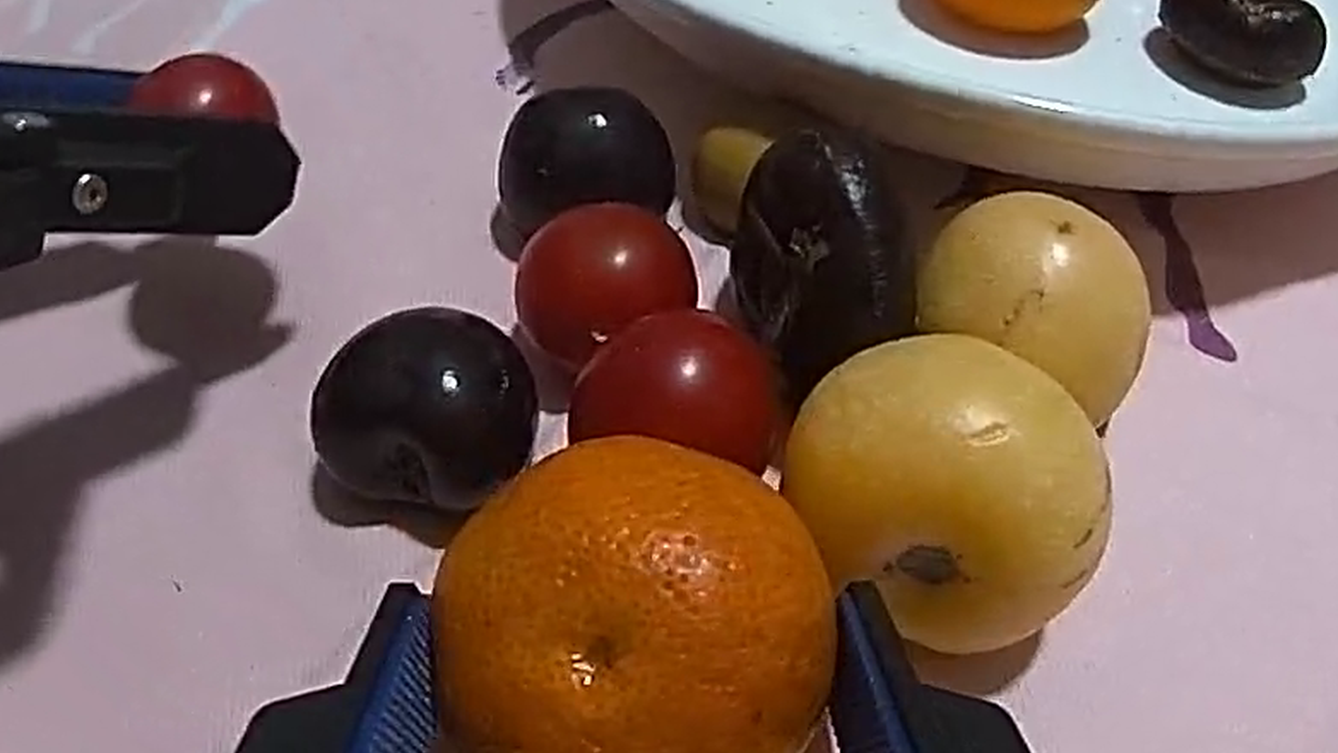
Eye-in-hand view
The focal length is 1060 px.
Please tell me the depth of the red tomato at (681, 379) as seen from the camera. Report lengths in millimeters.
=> 139 mm
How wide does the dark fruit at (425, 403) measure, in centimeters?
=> 3.3 cm
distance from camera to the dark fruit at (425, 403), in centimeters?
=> 14.2 cm
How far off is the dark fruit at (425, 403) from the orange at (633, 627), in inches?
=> 2.1 in
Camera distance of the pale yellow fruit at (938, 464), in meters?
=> 0.118 m
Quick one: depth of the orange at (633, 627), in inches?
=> 4.0 in
